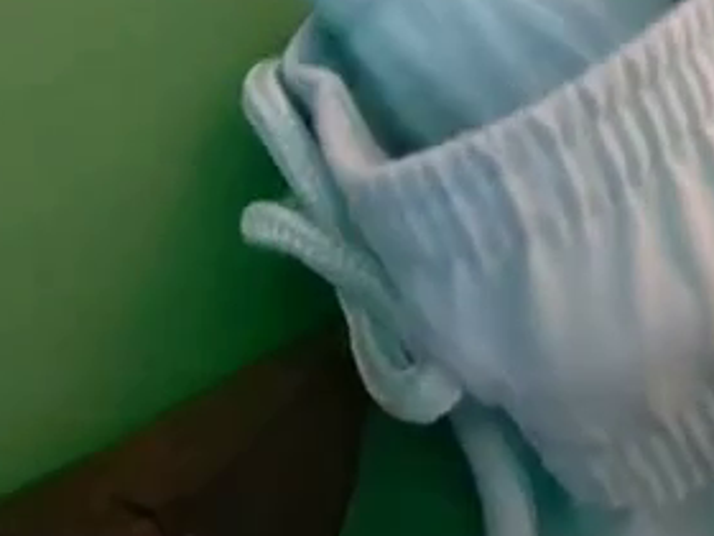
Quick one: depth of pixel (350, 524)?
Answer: 12.5 cm
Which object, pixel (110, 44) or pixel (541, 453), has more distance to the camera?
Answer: pixel (110, 44)
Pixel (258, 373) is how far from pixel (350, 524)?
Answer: 4.6 cm
